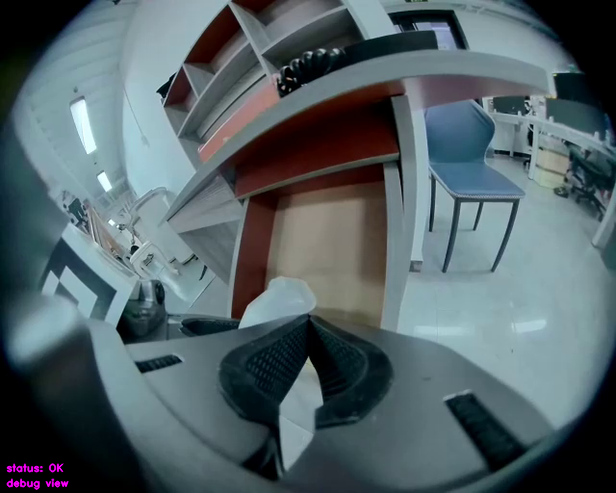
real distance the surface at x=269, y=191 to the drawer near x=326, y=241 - 0.129 m.
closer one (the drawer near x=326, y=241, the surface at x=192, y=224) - The drawer near x=326, y=241.
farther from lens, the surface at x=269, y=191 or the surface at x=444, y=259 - The surface at x=444, y=259.
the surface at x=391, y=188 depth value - 0.102 m.
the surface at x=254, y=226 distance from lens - 0.206 m.
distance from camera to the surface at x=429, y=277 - 0.591 m.
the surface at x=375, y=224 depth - 0.157 m.
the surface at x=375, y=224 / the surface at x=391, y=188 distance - 0.061 m.
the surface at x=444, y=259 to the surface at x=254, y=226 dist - 0.930 m.
